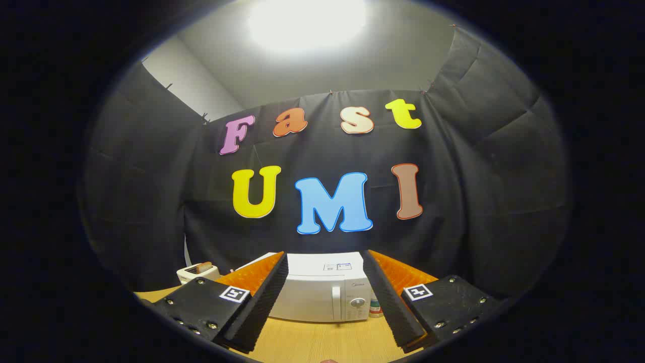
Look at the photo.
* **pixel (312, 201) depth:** 0.764m
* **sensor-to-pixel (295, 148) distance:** 0.872m
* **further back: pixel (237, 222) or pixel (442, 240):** Pixel (237, 222)
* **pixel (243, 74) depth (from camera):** 1.696m
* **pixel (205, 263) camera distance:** 0.496m
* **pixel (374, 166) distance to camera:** 0.772m
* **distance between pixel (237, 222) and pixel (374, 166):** 0.787m
